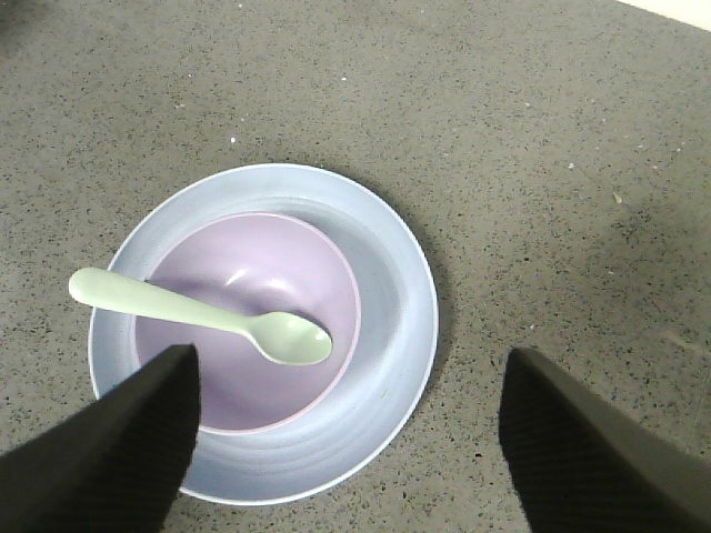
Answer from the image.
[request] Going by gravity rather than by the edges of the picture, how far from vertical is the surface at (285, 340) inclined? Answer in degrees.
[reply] ~63°
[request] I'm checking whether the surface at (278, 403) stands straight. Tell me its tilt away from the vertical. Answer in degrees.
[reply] ~35°
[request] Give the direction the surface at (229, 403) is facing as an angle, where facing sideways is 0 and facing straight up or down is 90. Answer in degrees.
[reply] ~35°
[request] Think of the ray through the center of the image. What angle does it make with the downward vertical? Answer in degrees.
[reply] ~24°
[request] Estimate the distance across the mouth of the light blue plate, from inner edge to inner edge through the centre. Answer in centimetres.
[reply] ~21 cm
